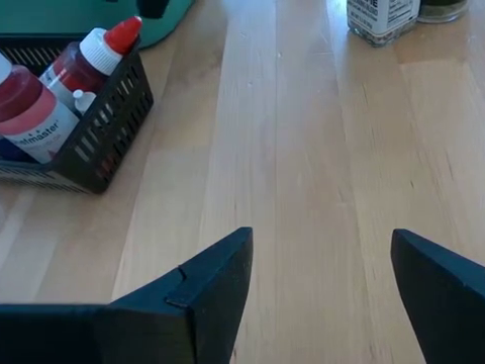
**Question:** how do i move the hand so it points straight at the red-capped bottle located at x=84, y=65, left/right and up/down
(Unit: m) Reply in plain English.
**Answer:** To point right at the red-capped bottle located at x=84, y=65, I need to shift 0.143 meters left and 0.057 meters up.

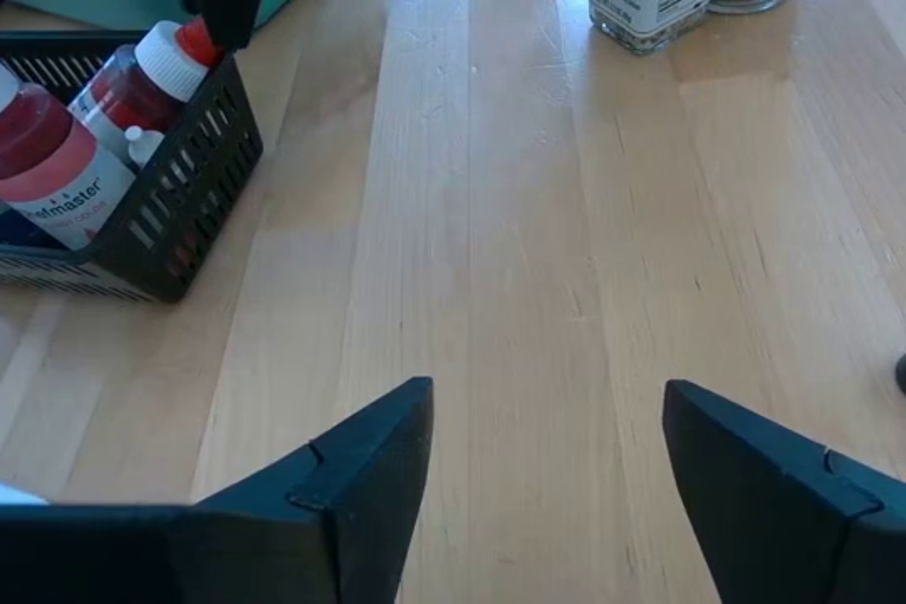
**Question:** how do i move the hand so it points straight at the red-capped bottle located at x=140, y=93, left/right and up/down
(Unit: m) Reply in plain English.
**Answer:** To point right at the red-capped bottle located at x=140, y=93, I need to shift 0.146 meters left and 0.062 meters up.

